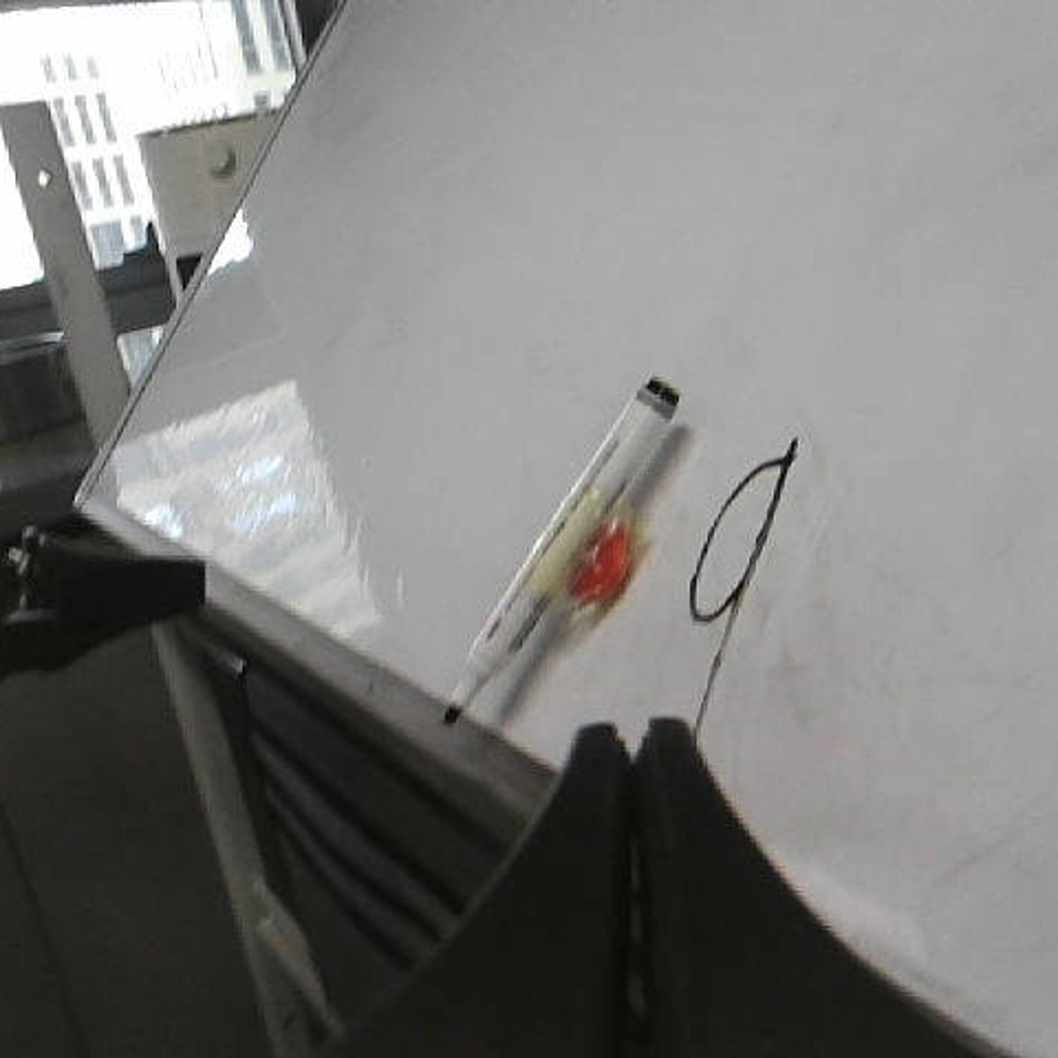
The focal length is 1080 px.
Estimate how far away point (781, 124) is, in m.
0.429
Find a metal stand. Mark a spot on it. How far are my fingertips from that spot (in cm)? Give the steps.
Where the fingertips would meet: at (634, 799), depth ≈ 11.7 cm
Metal stand: at (69, 265), depth ≈ 88.5 cm
Forward = object depth − fingertip depth = 88.5 − 11.7 = 76.8 cm
Right of the fingertips ≈ -45.5 cm
Down from the fingertips ≈ -22.7 cm
Straight-line distance = √(forward² + right² + down²) = √(76.8² + (-45.5)² + (-22.7)²) = 92.1 cm
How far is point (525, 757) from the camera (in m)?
0.379
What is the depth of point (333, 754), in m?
0.542
